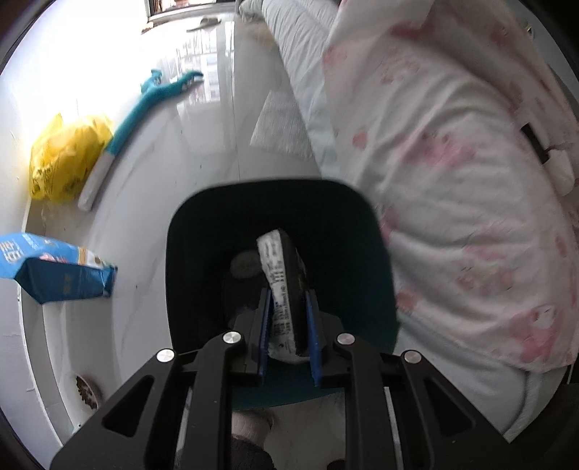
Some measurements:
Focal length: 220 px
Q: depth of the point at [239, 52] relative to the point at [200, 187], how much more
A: Approximately 0.227 m.
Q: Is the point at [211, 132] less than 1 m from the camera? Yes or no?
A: Yes.
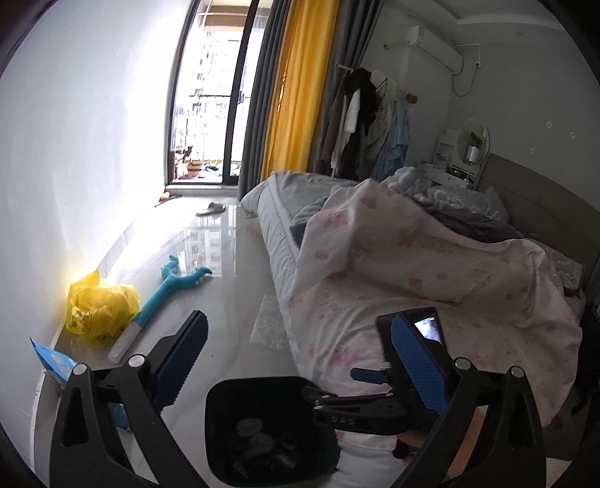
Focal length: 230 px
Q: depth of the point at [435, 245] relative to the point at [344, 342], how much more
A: Approximately 0.088 m.
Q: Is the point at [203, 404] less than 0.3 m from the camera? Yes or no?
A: No.
